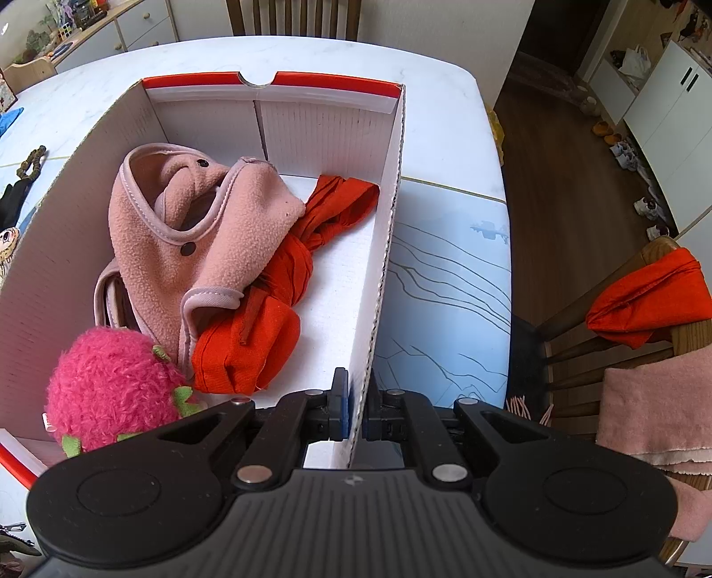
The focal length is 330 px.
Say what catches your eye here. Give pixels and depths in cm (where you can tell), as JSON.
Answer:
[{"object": "red cloth", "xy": [276, 311], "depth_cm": 17.8}, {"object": "shoebox", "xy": [383, 249]}, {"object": "pink plush strawberry", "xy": [111, 383], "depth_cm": 12.3}, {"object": "pink fleece garment", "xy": [200, 231], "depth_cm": 19.7}]

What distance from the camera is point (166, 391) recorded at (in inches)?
5.60

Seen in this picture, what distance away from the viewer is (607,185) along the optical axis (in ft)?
4.494

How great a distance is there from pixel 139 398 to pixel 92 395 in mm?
25

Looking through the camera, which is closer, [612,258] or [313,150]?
[313,150]

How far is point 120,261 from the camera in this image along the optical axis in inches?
6.37

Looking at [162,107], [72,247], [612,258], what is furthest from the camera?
[612,258]

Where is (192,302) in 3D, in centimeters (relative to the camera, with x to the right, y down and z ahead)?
(-8.2, 0.2, 15.4)

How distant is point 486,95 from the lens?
103.5 centimetres

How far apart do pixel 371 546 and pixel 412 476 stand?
19 millimetres

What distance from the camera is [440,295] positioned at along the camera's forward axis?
0.242 meters

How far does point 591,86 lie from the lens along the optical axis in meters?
1.723

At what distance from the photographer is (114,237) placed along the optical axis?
6.39 inches

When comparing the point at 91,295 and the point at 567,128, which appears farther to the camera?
the point at 567,128

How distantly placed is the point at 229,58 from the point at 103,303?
40.1cm

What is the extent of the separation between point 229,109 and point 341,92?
0.284ft

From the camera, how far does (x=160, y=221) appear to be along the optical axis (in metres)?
0.179

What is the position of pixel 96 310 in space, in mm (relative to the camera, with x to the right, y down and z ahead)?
(-170, 7, 171)
